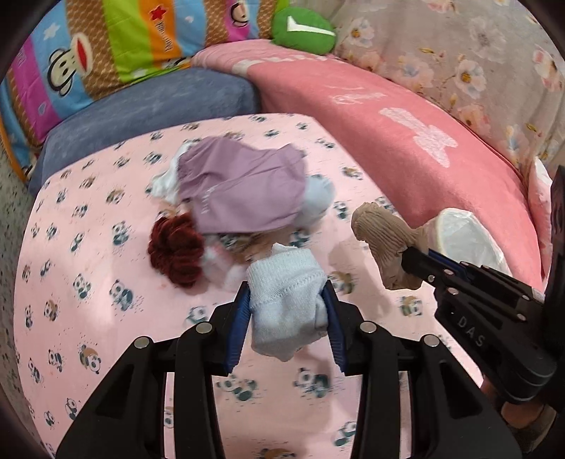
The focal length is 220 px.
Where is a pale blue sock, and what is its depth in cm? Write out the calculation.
Pixel: (286, 310)
Endpoints: (249, 303), (324, 302)
Apparent size = sqrt((324 - 249)^2 + (303 - 302)^2) = 75 px
True size: about 3.6 cm
Depth = focal length * true size / apparent size = 220 * 3.6 / 75 = 10.6 cm
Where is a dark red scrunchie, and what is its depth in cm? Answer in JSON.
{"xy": [176, 251], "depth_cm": 17.4}
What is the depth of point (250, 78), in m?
0.569
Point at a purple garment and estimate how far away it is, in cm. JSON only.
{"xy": [244, 190], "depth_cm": 17.5}
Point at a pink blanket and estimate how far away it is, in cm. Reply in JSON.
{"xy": [388, 133], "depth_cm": 39.6}
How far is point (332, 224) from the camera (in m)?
0.276
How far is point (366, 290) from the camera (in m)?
0.231
